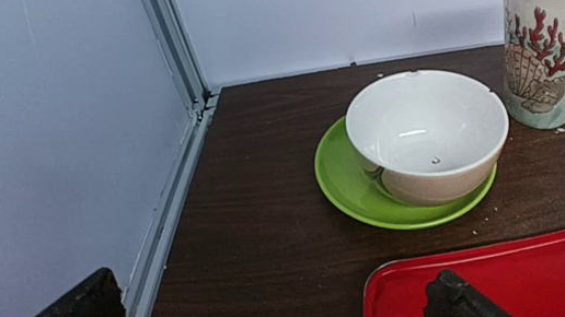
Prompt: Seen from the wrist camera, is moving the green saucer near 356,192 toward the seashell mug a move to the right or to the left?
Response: right

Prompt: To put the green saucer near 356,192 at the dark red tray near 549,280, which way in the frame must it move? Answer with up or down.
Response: down

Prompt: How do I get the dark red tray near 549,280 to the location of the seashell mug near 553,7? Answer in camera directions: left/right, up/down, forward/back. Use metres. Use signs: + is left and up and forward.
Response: (-0.031, 0.188, 0.040)

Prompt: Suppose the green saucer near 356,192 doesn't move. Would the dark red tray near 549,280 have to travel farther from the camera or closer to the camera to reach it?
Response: farther

